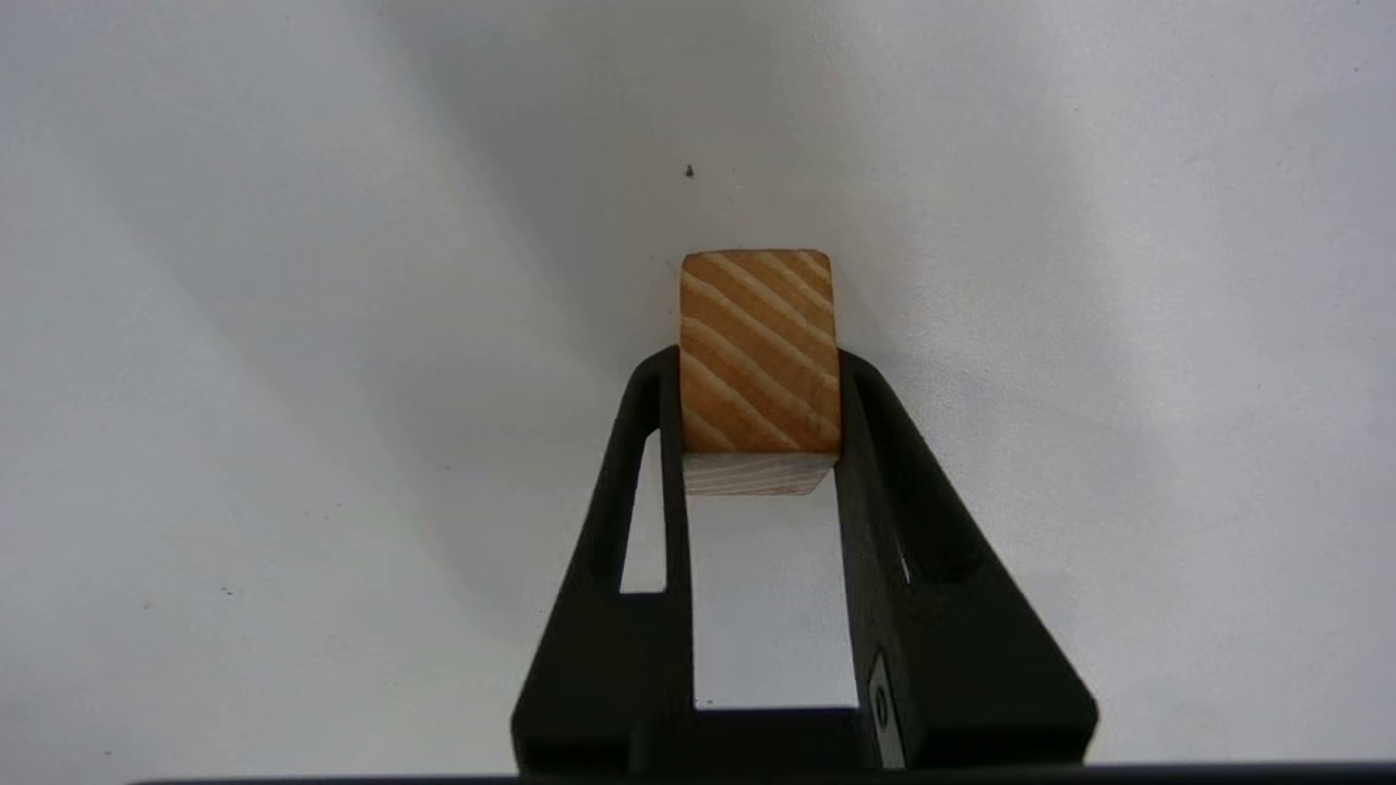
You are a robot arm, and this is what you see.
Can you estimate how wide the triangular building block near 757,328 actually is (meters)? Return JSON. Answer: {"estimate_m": 0.023}
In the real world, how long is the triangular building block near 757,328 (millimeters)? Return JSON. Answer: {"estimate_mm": 41}
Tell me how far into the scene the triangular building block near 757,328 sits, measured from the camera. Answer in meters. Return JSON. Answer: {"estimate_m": 0.105}
